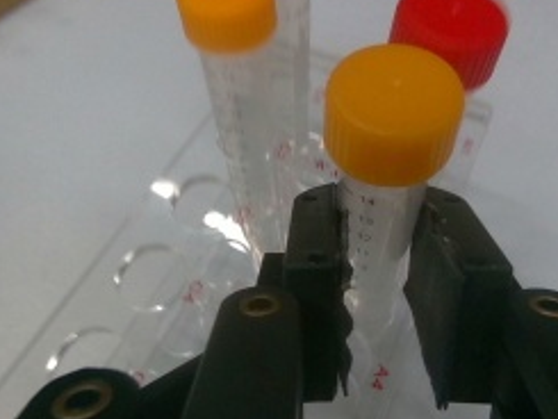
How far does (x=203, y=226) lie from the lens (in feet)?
0.703

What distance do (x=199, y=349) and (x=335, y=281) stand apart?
0.123 m

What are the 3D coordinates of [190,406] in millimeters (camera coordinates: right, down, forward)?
(-9, 21, 54)

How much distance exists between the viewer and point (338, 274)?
7.7cm

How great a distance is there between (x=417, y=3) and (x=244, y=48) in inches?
1.50

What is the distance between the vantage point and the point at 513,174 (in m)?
0.218

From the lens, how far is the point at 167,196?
224 mm

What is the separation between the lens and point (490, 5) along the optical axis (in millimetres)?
86

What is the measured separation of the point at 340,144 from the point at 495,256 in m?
0.031

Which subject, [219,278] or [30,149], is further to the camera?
[30,149]

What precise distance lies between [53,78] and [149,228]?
113 mm

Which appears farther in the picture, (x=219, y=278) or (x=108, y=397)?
(x=219, y=278)

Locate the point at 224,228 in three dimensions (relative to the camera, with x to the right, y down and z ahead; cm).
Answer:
(-2.2, 0.8, 21.3)

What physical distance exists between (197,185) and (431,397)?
0.131 metres

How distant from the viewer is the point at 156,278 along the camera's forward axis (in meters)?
0.203

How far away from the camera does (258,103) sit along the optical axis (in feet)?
0.414

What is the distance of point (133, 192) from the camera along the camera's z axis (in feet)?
0.744

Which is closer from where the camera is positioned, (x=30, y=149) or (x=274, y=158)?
(x=274, y=158)

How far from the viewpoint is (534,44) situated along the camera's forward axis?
26.4cm

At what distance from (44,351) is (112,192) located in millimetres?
72

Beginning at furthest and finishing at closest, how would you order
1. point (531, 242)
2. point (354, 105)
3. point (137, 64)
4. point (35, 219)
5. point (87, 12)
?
point (87, 12) → point (137, 64) → point (35, 219) → point (531, 242) → point (354, 105)

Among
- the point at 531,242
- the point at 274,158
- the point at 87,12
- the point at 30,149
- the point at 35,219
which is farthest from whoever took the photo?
the point at 87,12

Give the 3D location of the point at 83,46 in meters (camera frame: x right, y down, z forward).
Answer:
(-0.107, -0.090, 0.283)
